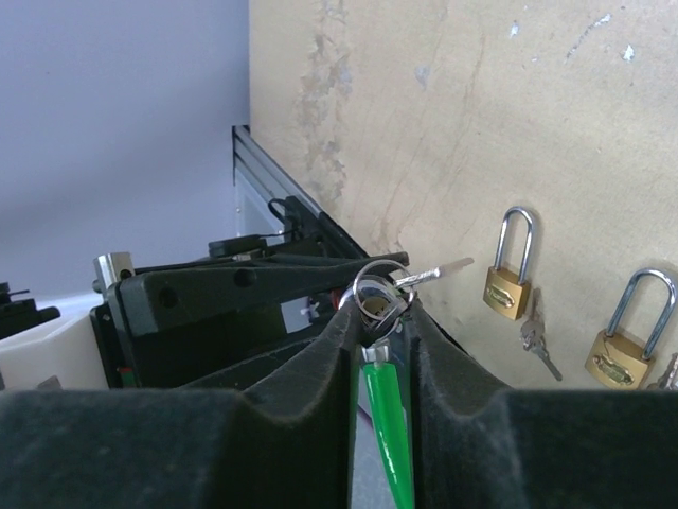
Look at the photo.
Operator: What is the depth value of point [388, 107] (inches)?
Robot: 14.7 in.
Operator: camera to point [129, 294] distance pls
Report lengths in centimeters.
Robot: 17.0 cm.
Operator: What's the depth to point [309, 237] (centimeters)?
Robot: 51.2 cm.
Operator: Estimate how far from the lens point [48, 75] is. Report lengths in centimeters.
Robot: 55.7 cm.
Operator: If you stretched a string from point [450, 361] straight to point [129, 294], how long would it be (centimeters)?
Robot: 12.4 cm.
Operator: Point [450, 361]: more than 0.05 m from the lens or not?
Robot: Yes.
